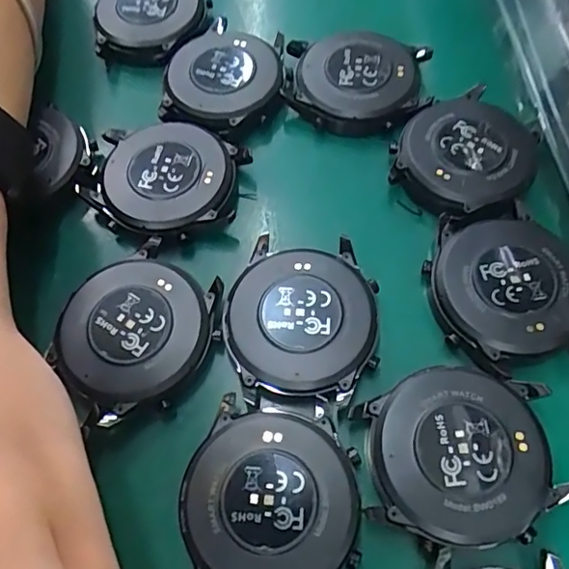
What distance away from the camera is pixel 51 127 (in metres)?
0.196

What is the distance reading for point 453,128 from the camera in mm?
184

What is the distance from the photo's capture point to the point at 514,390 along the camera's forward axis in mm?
148

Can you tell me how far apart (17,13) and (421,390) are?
18.2 cm

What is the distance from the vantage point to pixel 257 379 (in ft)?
0.501

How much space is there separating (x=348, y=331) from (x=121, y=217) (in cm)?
8.4

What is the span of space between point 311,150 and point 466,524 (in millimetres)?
134

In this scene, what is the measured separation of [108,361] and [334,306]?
0.066m

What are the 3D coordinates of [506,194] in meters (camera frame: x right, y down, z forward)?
(0.071, -0.029, 0.174)

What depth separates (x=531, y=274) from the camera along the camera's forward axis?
0.160 m

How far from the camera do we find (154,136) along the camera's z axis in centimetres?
19.4

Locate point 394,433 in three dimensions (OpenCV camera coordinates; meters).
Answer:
(0.029, 0.039, 0.143)

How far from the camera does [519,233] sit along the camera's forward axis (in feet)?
0.542

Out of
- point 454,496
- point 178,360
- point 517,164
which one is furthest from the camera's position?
point 517,164

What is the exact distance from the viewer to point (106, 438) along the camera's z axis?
15.1cm

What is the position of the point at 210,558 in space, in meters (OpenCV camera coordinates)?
(-0.018, 0.066, 0.132)

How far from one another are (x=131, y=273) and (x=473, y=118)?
4.90 inches

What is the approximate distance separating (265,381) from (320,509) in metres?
0.036

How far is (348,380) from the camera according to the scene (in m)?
0.152

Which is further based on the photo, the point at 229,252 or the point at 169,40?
the point at 169,40

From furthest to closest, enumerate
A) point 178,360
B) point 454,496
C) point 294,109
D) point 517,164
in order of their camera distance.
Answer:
point 294,109
point 517,164
point 178,360
point 454,496

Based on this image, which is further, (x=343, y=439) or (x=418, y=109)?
(x=418, y=109)

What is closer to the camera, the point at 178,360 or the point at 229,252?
the point at 178,360
